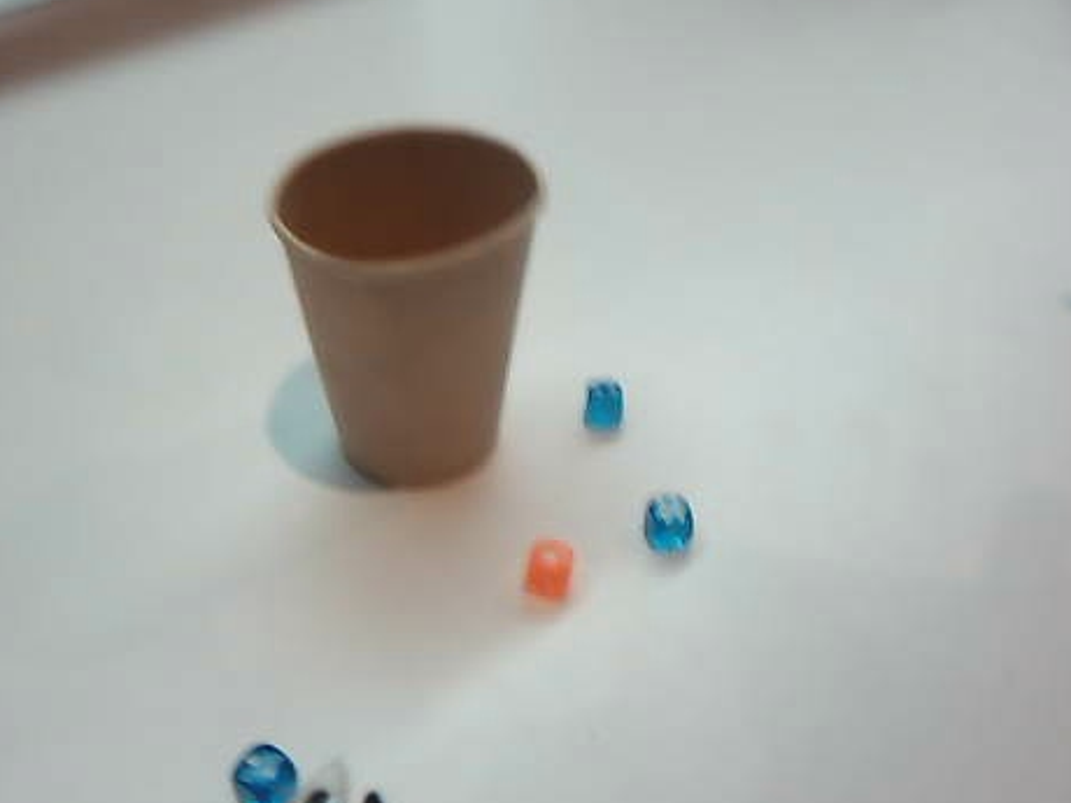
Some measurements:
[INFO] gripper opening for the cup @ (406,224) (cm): 5.9
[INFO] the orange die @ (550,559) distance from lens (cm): 29.0
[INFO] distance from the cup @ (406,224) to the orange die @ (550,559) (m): 0.113
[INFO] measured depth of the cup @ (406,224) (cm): 32.7
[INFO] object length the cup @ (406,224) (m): 0.107
